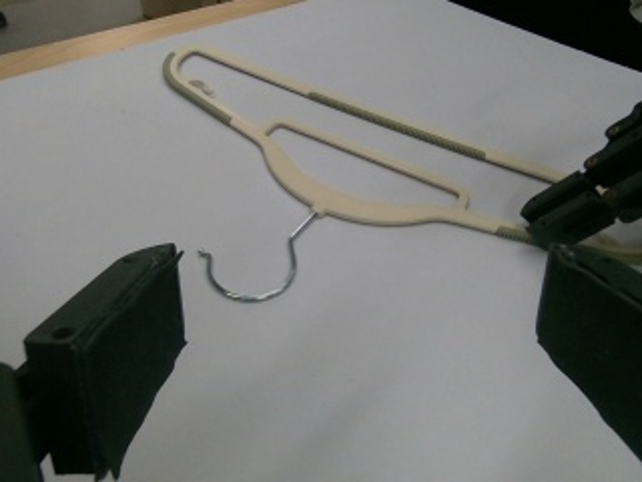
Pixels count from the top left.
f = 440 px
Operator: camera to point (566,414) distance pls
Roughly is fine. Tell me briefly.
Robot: Looks like 19 centimeters.
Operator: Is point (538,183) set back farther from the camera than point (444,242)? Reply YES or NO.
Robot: YES
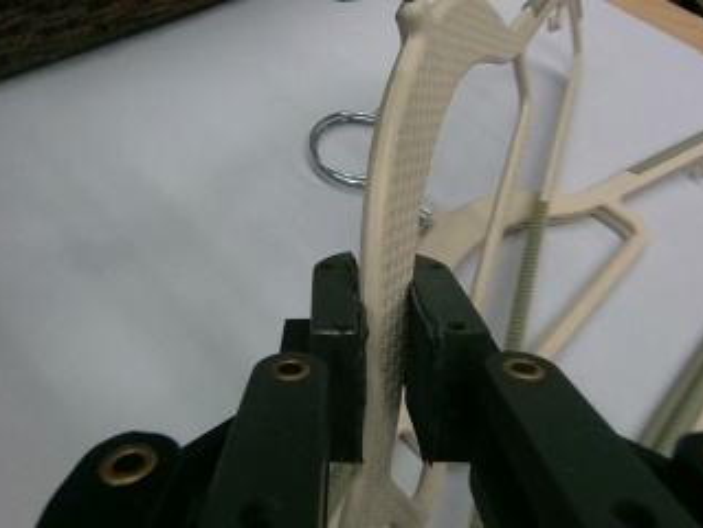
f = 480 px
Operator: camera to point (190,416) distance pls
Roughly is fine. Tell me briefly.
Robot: Looks like 17 centimeters.
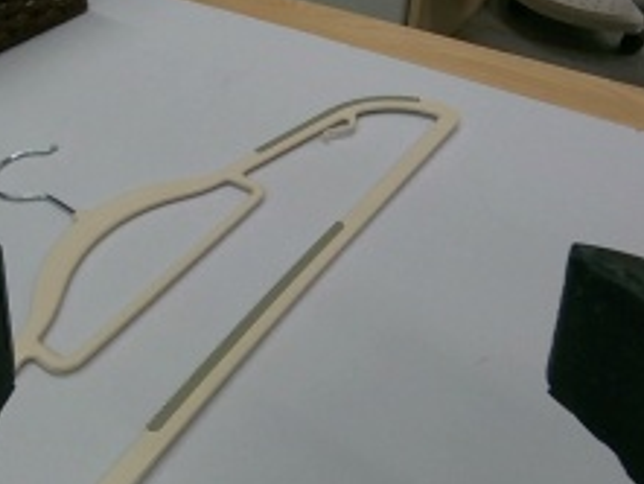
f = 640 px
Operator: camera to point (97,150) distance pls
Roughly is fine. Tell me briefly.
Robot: Looks like 38 centimeters.
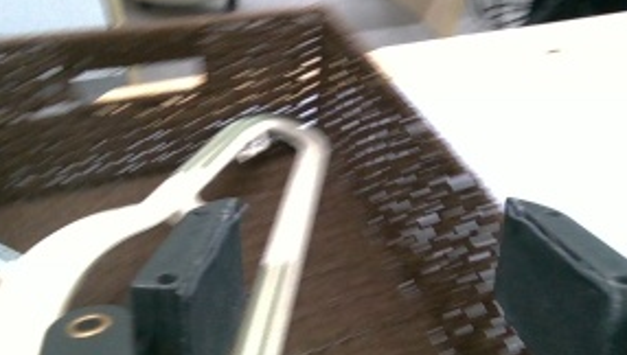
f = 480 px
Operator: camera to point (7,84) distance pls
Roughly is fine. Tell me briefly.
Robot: Looks like 29 centimeters.
